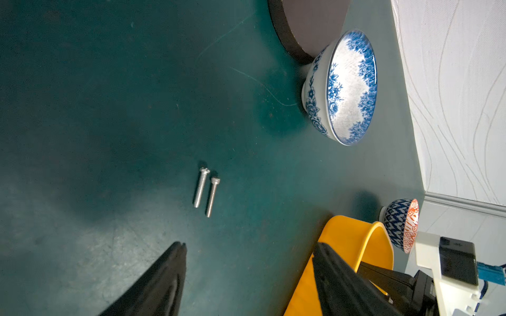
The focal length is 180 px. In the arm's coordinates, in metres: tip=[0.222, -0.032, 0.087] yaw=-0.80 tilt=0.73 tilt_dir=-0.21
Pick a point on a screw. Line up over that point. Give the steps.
Screw: pixel (204, 171)
Going straight down, the gripper lands at: (198, 207)
Offset right in the picture ≈ 0.005 m
Offset up in the picture ≈ 0.030 m
Picture right, in the arm's axes = (cos(yaw), sin(yaw)) = (cos(-0.80), sin(-0.80)) = (0.697, -0.717)
Picture up, in the arm's axes = (-sin(yaw), cos(yaw)) = (0.717, 0.697)
Move = offset right × picture right + offset up × picture up = 0.005 × (0.697, -0.717) + 0.030 × (0.717, 0.697) = (0.025, 0.017) m
New position = tip + move = (0.222, -0.032) + (0.025, 0.017) = (0.247, -0.015) m
Length of the move = √(0.025² + 0.017²) = 0.030 m
Lined up before the move (within 0.02 m)? 0.030 ≥ 0.02, so no
